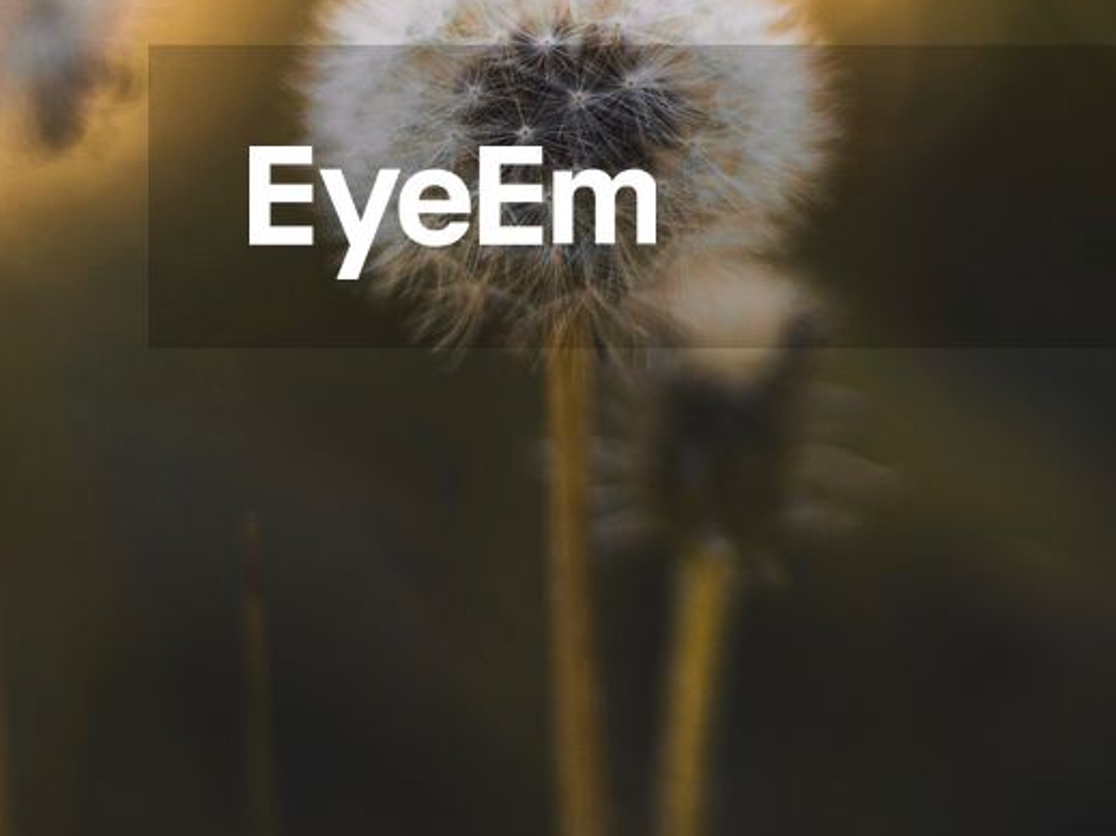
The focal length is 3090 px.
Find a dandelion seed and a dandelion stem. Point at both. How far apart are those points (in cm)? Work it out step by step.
Dandelion seed: at (577, 93), depth ≈ 24.4 cm
Dandelion stem: at (588, 832), depth ≈ 23.2 cm
Gap in the image plane ≈ 5.6 cm
Depth gap = 24.4 - 23.2 = 1.2 cm
Straight-line distance = √(gap in the image plane² + depth gap²) = √(5.6² + 1.2²) = 5.7 cm
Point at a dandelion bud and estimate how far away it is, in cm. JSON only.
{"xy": [725, 420], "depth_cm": 27.9}
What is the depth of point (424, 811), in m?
0.367
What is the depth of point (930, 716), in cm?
37.1
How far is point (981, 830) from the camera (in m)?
0.353
